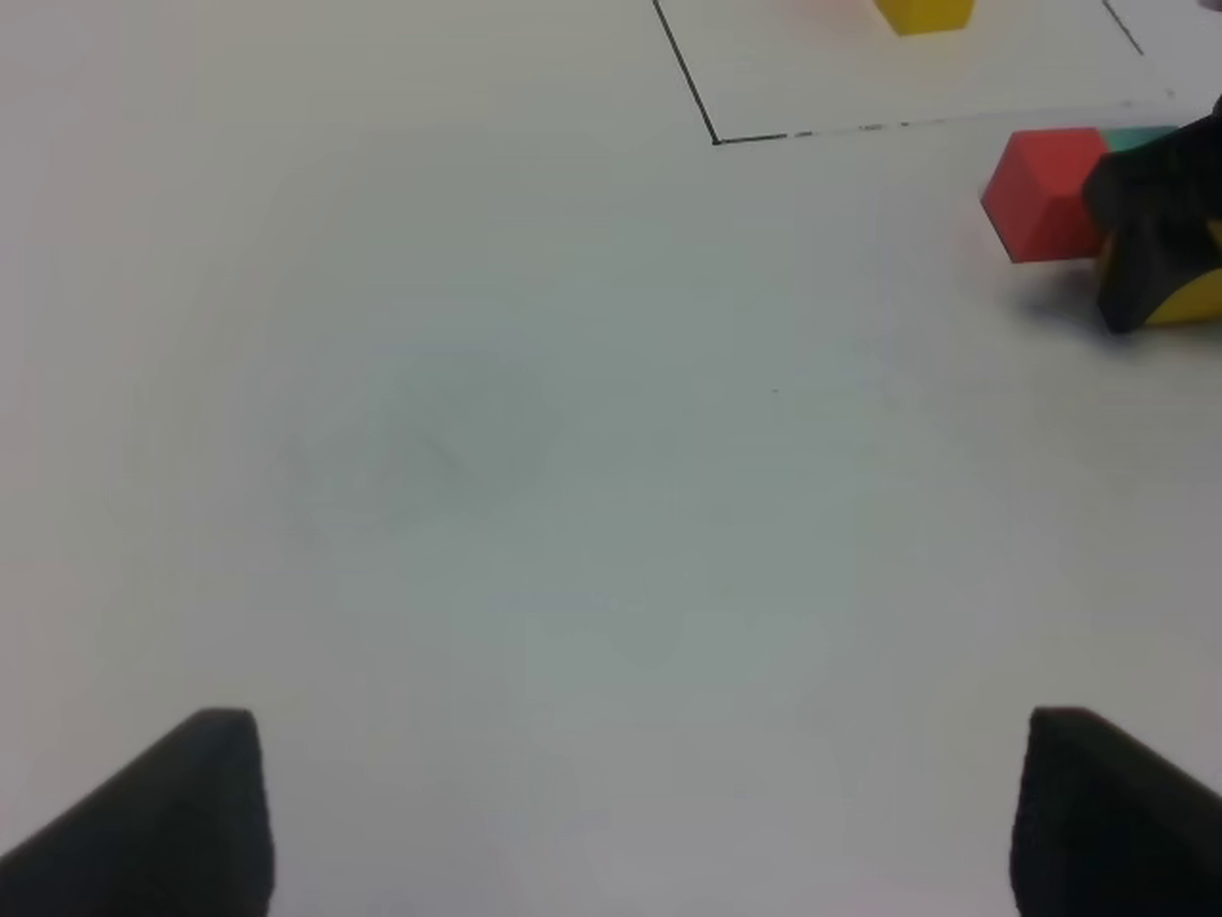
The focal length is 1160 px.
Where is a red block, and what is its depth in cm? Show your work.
Position in the image: (1039, 190)
Endpoints: (1044, 132), (1044, 258)
Span in the image = 258 - 132 = 126 px
True span ≈ 5.0 cm
Depth = focal length * true span / span in the image = 1160 * 5.0 / 126 = 46.0 cm
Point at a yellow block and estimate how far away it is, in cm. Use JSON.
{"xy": [1196, 297], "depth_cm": 44.7}
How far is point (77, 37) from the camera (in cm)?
51.9
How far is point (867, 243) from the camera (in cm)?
48.0
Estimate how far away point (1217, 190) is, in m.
0.401
